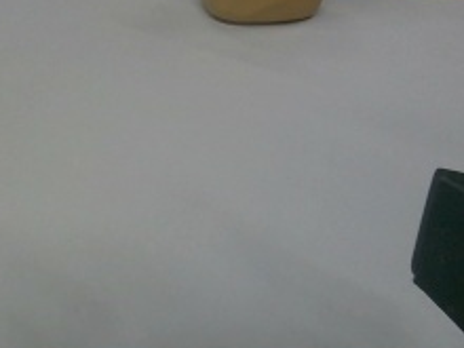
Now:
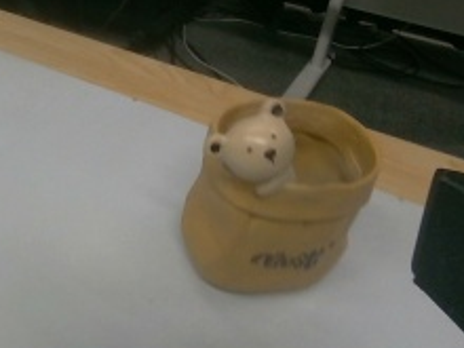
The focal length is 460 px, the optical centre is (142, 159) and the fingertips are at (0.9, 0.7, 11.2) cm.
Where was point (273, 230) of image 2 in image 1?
out of view
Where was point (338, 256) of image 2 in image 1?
out of view
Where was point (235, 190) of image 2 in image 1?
out of view
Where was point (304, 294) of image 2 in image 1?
[295, 26]
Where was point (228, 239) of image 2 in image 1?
out of view
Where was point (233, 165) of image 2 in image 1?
out of view
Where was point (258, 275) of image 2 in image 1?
out of view
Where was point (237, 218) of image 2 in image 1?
out of view
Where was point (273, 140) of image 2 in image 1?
out of view
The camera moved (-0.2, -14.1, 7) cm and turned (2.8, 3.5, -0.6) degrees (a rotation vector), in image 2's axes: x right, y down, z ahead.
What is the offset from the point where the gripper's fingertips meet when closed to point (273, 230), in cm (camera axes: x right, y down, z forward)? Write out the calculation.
In image 1: out of view, so can't triangulate
Estimated depth: about 20.1 cm
Right of the camera = (x - centre x) * depth / focal length = (273 - 142) * 20.1 / 460 = 5.7 cm
Down from the camera = (y - centre y) * depth / focal length = (230 - 159) * 20.1 / 460 = 3.1 cm
Offset = (right, down, depth) - fingertips = (5.7, 3.1, 20.1) - (0.9, 0.7, 11.2) = (4.8, 2.4, 8.9) cm
Would the fingertips close on that exact spot? no
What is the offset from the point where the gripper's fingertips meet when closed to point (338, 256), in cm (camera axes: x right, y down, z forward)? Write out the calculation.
In image 1: out of view, so can't triangulate
Estimated depth: about 23.1 cm
Right of the camera = (x - centre x) * depth / focal length = (338 - 142) * 23.1 / 460 = 9.8 cm
Down from the camera = (y - centre y) * depth / focal length = (256 - 159) * 23.1 / 460 = 4.9 cm
Offset = (right, down, depth) - fingertips = (9.8, 4.9, 23.1) - (0.9, 0.7, 11.2) = (8.9, 4.2, 11.9) cm
Would the fingertips close on that exact spot? no
